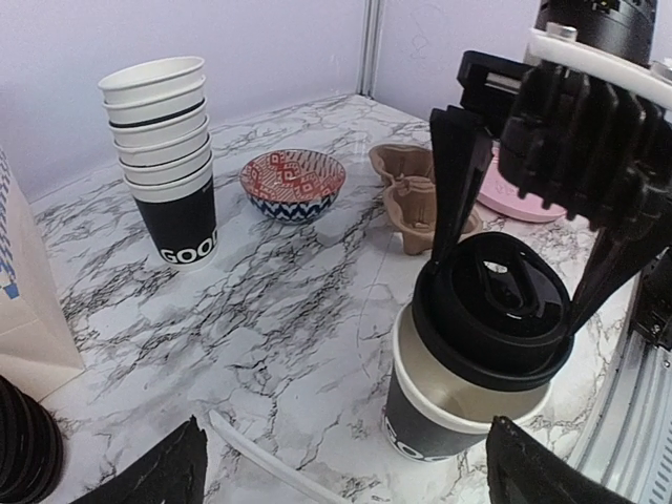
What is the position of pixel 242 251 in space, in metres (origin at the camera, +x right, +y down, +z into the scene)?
(-0.107, -0.008, 0.367)

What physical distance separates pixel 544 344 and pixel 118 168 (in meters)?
0.610

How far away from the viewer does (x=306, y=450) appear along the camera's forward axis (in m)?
0.223

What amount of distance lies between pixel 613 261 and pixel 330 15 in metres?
0.776

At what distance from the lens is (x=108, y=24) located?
0.383 m

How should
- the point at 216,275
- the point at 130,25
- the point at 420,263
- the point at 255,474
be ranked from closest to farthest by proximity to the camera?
the point at 255,474
the point at 216,275
the point at 420,263
the point at 130,25

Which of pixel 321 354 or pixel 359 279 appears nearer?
pixel 321 354

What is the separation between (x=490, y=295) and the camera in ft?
0.484

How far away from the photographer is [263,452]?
0.216 meters

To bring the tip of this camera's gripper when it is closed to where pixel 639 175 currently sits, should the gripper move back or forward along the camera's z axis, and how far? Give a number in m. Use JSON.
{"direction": "back", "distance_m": 0.051}

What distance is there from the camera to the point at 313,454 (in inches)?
8.74

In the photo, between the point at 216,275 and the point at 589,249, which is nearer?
the point at 216,275

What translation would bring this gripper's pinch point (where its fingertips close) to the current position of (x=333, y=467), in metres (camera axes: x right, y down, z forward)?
(-0.008, 0.090, 0.122)

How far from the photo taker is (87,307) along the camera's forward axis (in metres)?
0.293

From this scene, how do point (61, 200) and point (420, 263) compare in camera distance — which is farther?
point (61, 200)

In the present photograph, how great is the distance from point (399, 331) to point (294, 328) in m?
0.152

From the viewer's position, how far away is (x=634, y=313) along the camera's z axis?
0.327m

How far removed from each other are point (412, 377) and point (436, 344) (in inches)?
0.94

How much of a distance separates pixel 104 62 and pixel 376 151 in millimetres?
457

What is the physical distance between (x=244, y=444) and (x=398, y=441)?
10.6 cm

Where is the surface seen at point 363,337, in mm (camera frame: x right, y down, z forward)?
(18, 67, 299)

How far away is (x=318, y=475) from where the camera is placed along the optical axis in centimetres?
21.1

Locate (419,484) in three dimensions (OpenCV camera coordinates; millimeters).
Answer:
(53, 156, 208)

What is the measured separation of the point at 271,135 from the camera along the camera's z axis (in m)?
0.588

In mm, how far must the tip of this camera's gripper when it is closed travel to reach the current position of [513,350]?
78

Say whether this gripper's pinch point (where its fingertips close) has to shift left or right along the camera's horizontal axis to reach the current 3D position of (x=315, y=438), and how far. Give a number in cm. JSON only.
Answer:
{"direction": "left", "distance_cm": 2.1}

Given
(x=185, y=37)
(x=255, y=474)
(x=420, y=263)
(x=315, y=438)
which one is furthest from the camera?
(x=185, y=37)
